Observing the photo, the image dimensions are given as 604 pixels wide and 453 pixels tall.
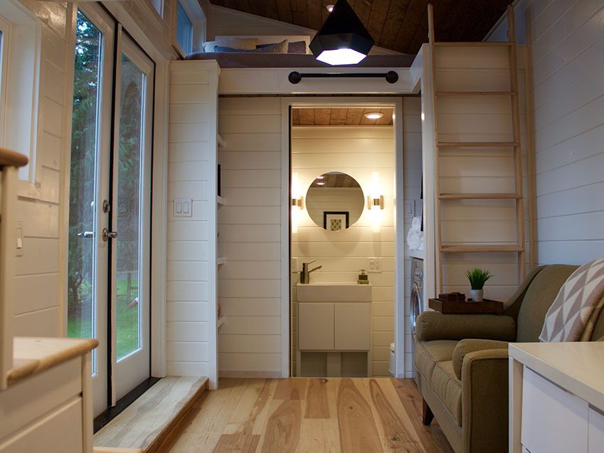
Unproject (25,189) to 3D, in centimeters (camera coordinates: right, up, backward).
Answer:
(-102, 14, -185)

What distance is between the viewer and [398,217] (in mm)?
3810

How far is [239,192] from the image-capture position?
3893 mm

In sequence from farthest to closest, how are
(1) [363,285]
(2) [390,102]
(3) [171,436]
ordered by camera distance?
1. (1) [363,285]
2. (2) [390,102]
3. (3) [171,436]

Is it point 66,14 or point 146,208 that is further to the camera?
point 146,208

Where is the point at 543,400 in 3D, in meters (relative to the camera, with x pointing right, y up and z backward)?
(0.62, -0.44, -1.27)

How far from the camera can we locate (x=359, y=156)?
4999 millimetres

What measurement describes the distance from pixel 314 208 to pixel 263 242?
1265 mm

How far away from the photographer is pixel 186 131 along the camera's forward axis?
3.52 metres

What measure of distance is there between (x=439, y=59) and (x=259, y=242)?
1.84 m

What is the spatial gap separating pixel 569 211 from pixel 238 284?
2.32 m

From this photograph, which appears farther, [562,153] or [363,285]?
[363,285]

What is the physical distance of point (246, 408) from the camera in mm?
3072

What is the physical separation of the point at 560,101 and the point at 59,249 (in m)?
2.72

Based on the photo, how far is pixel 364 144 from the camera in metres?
4.99

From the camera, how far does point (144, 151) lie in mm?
3297

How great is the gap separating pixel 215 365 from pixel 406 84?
246 cm

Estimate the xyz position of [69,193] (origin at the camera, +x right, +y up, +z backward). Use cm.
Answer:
(-103, 15, -223)

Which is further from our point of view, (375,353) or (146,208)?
(375,353)

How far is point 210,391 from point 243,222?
1255 mm

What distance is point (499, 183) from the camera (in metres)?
3.32

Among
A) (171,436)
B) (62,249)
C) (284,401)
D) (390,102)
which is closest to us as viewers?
(62,249)

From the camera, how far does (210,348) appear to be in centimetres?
345
